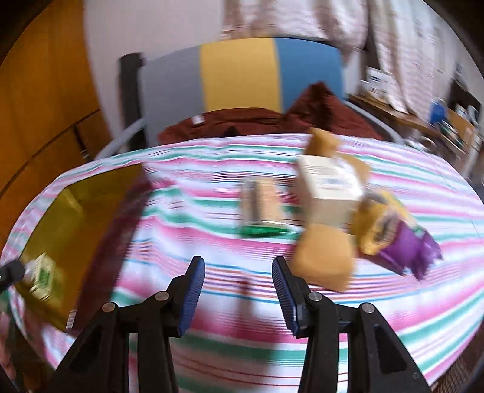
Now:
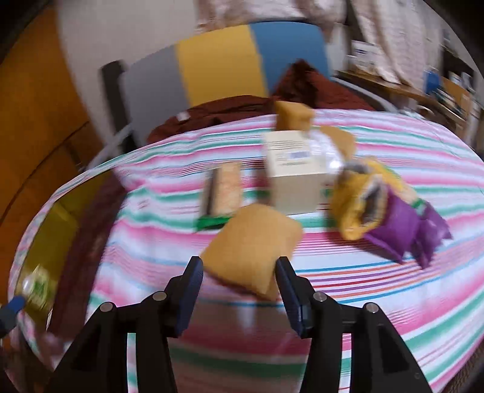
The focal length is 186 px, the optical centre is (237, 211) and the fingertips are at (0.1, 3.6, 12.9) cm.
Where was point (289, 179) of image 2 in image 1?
[327, 201]
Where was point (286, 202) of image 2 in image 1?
[320, 219]
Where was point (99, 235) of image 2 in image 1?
[127, 230]
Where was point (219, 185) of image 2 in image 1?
[261, 197]
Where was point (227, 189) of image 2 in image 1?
[269, 202]
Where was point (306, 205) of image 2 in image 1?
[334, 223]
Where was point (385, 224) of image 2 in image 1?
[394, 243]
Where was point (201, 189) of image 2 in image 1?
[238, 198]
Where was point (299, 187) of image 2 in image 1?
[333, 208]
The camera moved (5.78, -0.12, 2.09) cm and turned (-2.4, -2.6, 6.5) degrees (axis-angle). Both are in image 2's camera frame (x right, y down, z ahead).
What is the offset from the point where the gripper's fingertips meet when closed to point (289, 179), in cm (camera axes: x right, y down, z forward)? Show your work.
Match in image 1: (327, 201)
Lens distortion: too large to triangulate
Depth ≈ 15.7 cm
Right of the camera ≈ 4.6 cm
Down from the camera ≈ -2.8 cm
From the fingertips = (right, down, depth) − fingertips = (4.6, -2.8, 15.7) − (0.1, 3.6, 12.9) = (4.5, -6.4, 2.8) cm
Is that point where the fingertips would close? no
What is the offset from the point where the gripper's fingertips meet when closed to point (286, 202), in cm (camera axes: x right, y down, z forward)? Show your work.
Match in image 1: (320, 219)
Lens distortion: too large to triangulate
Depth ≈ 17.5 cm
Right of the camera = (x − centre x) × depth / focal length = (286 − 237) × 17.5 / 186 = 4.6 cm
Down from the camera = (y − centre y) × depth / focal length = (202 − 211) × 17.5 / 186 = -0.8 cm
From the fingertips = (right, down, depth) − fingertips = (4.6, -0.8, 17.5) − (0.1, 3.6, 12.9) = (4.5, -4.4, 4.6) cm
Is that point where the fingertips would close? no
